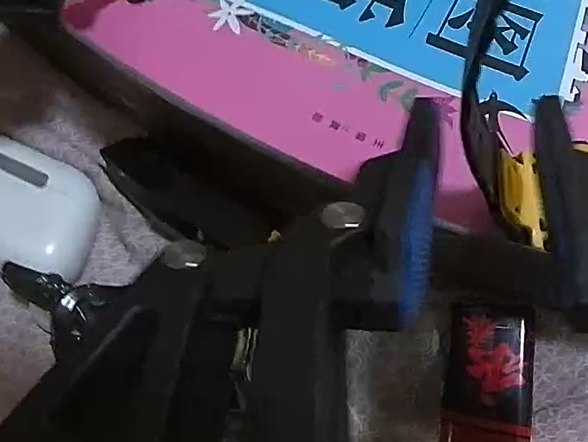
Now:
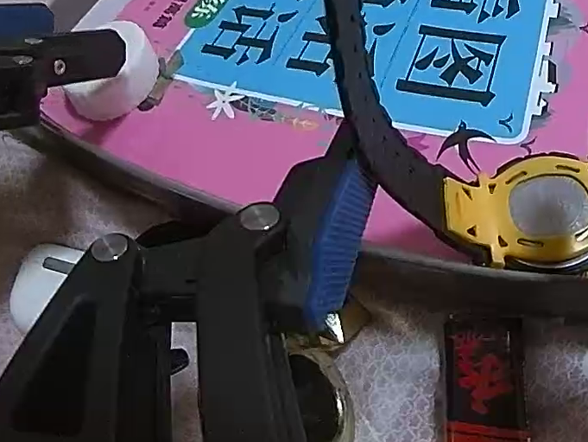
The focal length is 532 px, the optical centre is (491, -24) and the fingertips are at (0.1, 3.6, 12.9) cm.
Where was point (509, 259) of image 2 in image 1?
[548, 245]
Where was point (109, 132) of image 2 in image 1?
[92, 19]
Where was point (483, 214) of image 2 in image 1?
[526, 194]
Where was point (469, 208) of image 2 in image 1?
[516, 186]
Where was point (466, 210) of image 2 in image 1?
[515, 187]
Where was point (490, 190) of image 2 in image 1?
[533, 169]
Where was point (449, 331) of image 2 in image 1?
[459, 313]
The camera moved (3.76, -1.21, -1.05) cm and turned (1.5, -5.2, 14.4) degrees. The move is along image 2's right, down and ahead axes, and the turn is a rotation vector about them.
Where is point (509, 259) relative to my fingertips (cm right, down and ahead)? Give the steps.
Match in image 1: (548, 245)
Lens distortion: large, but it has little effect on this depth
Without the rotation = (548, 245) rotated by (-1.5, 5.2, -14.4) degrees = (668, 239)
Shift in x = 668 - 509 = 159 px
Pixels from centre = 668 - 491 = 177 px
Depth = (focal length × move right - pixels from centre × move ahead) / shift = (532 × 3.76 - 177 × (-1.05)) / 159 = (2000.32 - (-185.85)) / 159 = 2186.17 / 159 = 13.7 cm
Right of the camera ≈ 0.5 cm
Down from the camera ≈ 8.0 cm
From the fingertips = (right, down, depth) - fingertips = (0.5, 8.0, 13.7) - (0.1, 3.6, 12.9) = (0.4, 4.4, 0.8) cm
Between the fingers? no
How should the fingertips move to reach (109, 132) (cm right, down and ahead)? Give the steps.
Match in image 1: (92, 19)
Lens distortion: too large to triangulate
Estimated depth ≈ 17.8 cm
Right of the camera ≈ -16.5 cm
Down from the camera ≈ 6.7 cm
From the fingertips = (right, down, depth) - fingertips = (-16.5, 6.7, 17.8) - (0.1, 3.6, 12.9) = (-16.6, 3.1, 4.9) cm
Between the fingers? no
